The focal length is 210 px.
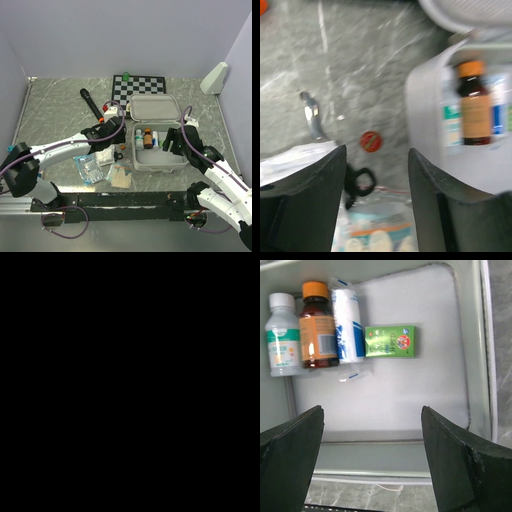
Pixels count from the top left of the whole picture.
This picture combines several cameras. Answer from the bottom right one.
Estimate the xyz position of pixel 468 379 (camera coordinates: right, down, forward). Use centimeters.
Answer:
(8.9, -0.8, 22.5)

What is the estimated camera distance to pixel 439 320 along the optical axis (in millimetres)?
236

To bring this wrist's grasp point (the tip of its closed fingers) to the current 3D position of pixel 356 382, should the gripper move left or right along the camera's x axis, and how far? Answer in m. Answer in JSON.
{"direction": "left", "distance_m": 0.028}

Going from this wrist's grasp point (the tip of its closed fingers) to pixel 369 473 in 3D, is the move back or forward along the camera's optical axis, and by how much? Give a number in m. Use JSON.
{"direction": "forward", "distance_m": 0.049}

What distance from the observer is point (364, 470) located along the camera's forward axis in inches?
7.93

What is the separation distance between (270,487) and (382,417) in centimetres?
19.1

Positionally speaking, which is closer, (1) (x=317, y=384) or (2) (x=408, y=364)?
(2) (x=408, y=364)

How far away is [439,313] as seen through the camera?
23.5 centimetres

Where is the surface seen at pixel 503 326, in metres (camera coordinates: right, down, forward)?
(0.129, -0.066, 0.229)

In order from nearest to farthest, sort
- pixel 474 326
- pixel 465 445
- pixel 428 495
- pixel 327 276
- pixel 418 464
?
pixel 465 445 < pixel 474 326 < pixel 418 464 < pixel 327 276 < pixel 428 495

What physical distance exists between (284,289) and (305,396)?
13.9 cm

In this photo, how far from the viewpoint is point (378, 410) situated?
26.3 centimetres

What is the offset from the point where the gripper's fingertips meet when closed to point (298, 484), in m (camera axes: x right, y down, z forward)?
(-0.034, 0.032, -0.047)

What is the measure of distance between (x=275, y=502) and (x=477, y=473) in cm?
7.7

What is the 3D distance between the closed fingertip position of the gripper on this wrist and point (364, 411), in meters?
0.12

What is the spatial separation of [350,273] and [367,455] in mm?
207

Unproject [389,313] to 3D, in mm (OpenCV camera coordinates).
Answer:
(5, -87, 247)

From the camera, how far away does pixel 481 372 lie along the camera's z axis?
0.546 ft

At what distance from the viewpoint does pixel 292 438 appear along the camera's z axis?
0.309ft

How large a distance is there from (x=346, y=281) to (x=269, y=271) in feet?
0.27

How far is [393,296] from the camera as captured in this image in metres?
0.24

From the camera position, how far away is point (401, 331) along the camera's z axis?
9.02 inches

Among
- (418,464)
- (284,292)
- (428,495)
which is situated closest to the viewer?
(418,464)

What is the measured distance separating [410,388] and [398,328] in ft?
0.24

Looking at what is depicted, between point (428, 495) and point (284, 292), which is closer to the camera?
point (284, 292)

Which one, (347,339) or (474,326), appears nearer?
(474,326)

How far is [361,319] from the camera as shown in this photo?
0.838 feet
